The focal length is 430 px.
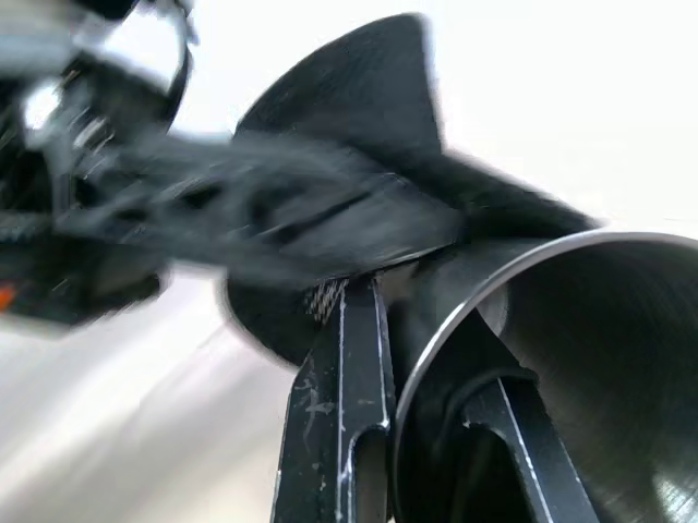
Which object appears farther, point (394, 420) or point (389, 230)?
point (389, 230)

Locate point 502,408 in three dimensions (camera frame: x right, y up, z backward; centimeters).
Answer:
(2.1, -1.9, -5.6)

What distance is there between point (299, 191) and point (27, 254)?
60 mm

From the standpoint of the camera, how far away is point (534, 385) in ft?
0.199

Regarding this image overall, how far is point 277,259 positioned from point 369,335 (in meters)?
0.026

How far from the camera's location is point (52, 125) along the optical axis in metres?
0.093

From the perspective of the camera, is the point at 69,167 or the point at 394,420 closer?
the point at 394,420

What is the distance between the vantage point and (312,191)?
8.3cm

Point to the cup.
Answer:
[589,328]

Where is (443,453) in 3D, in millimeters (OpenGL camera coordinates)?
(13, -26, -58)

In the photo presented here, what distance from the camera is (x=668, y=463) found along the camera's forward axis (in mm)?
84

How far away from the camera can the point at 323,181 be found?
0.082 meters

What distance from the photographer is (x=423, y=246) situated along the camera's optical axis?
0.261 ft

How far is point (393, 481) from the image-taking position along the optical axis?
6.2 centimetres

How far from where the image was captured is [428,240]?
7.9 centimetres

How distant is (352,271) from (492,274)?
2.7cm

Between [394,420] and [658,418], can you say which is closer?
[394,420]

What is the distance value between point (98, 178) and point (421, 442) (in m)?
0.082
